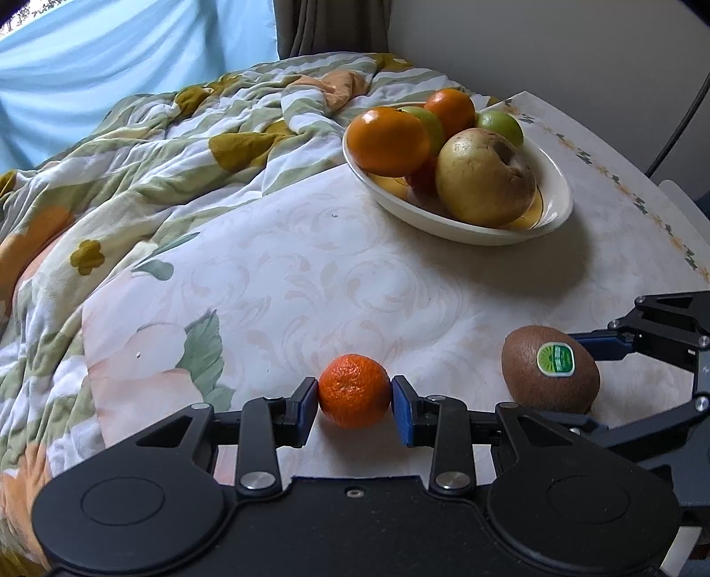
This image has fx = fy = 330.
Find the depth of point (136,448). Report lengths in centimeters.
6.3 cm
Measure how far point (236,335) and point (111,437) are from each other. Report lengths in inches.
4.1 in
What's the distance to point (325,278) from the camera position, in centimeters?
20.9 cm
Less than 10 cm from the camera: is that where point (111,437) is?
no
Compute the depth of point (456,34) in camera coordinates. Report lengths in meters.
0.806 m
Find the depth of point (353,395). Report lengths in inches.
5.4 in
